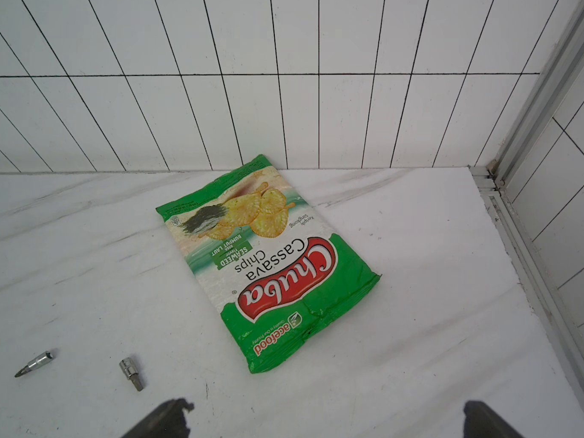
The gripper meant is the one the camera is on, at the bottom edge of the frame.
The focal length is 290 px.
How far in front of the tool tip does the chips bag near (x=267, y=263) sit along the gripper's pointing direction, ignoring sideways offset? Give it in cm. Leave out the unit. Answer: 26.1
Gripper needs to go left or right to reach the chips bag? Answer: left
